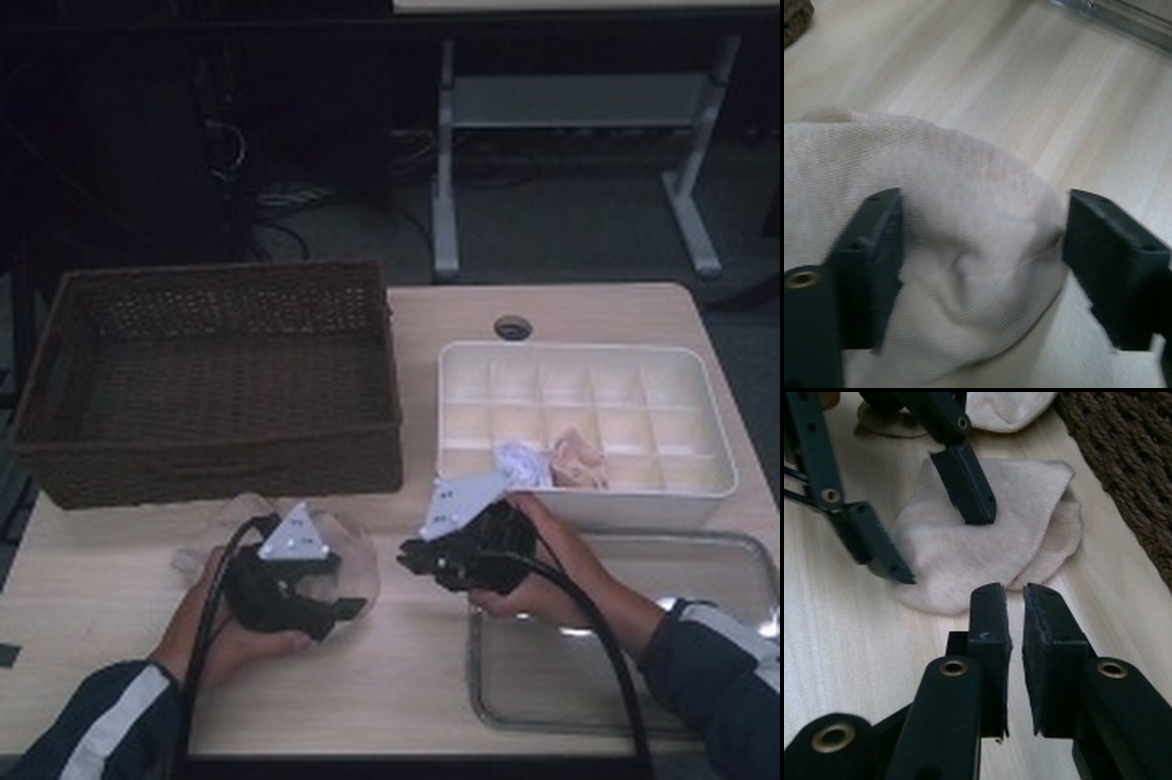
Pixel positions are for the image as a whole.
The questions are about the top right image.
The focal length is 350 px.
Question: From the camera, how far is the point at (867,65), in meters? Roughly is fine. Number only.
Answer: 0.14

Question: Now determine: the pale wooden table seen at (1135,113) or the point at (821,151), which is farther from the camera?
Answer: pale wooden table seen at (1135,113)

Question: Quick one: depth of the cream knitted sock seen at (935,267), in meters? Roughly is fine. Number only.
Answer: 0.09

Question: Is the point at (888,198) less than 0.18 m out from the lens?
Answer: yes

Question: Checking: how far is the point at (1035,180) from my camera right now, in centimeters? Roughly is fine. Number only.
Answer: 11

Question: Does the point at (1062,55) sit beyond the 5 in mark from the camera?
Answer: yes

